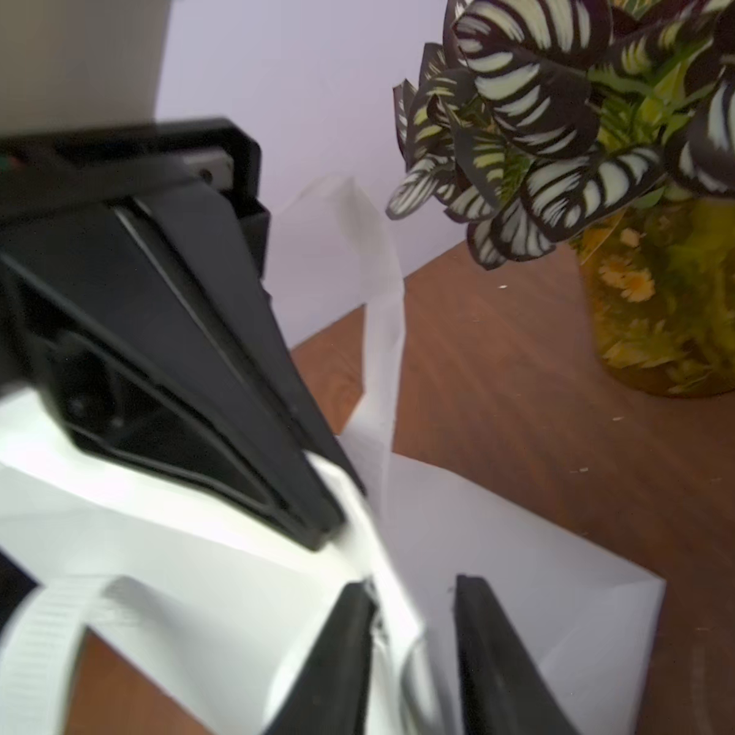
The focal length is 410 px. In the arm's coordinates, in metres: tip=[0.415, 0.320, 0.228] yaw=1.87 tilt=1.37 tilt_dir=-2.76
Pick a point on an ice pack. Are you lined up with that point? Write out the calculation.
Ice pack: at (396, 611)
Spot straight below the gripper: (400, 605)
Gap right in the image: about 0.006 m
Gap up in the image: about -0.008 m
Image right, in the arm's axes = (cos(yaw), sin(yaw)) = (cos(1.87), sin(1.87)) = (-0.295, 0.956)
Image up, in the arm's axes = (-sin(yaw), cos(yaw)) = (-0.956, -0.295)
Move = gap right * image right + gap up * image up = 0.006 * (-0.295, 0.956) + (-0.008) * (-0.956, -0.295) = (0.006, 0.008) m
Goal = tip + move = (0.415, 0.320) + (0.006, 0.008) = (0.421, 0.328) m
Length of the move = sqrt(0.006^2 + 0.008^2) = 0.010 m
Lined up (within 0.02 m)? 0.010 < 0.02, so yes
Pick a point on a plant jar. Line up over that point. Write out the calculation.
Plant jar: at (683, 305)
Spot straight below the gripper: (400, 605)
Gap right in the image: about 0.162 m
Gap up in the image: about 0.206 m
Image right, in the arm's axes = (cos(yaw), sin(yaw)) = (cos(1.87), sin(1.87)) = (-0.295, 0.956)
Image up, in the arm's axes = (-sin(yaw), cos(yaw)) = (-0.956, -0.295)
Move = gap right * image right + gap up * image up = 0.162 * (-0.295, 0.956) + 0.206 * (-0.956, -0.295) = (-0.245, 0.094) m
Goal = tip + move = (0.415, 0.320) + (-0.245, 0.094) = (0.170, 0.414) m
Length of the move = sqrt((-0.245)^2 + 0.094^2) = 0.262 m
Lined up already (within 0.02 m)? 0.262 >= 0.02, so no
